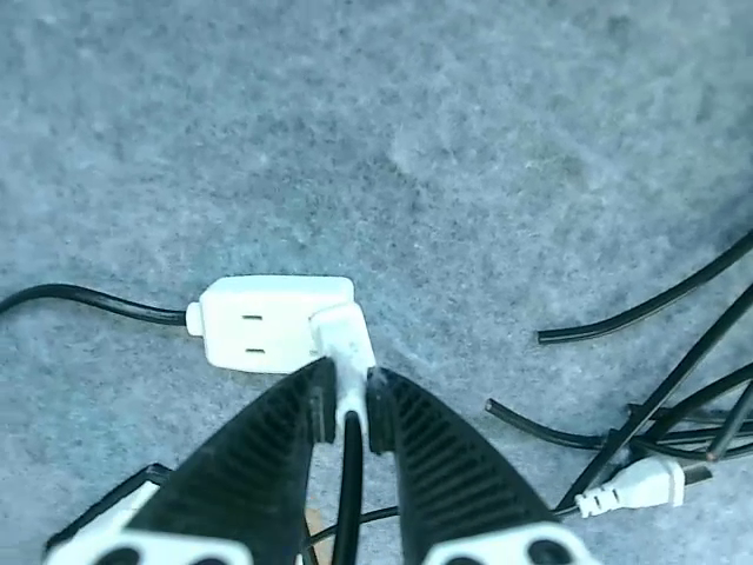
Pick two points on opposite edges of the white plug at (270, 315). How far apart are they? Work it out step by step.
Physical size ≈ 3.3 cm
Edge pixels: (270, 276), (270, 372)
Apparent size = 372 − 276 = 96 px
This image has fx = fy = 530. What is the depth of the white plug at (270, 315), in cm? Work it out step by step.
Depth = focal length × physical size / apparent size = 530 × 3.3 / 96 = 18.2 cm
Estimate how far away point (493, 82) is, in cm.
16.7
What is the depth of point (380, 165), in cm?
17.7
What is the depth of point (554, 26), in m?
0.161
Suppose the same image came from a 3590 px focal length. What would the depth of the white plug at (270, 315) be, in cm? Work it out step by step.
Depth = focal length × physical size / apparent size = 3590 × 3.3 / 96 = 123.4 cm
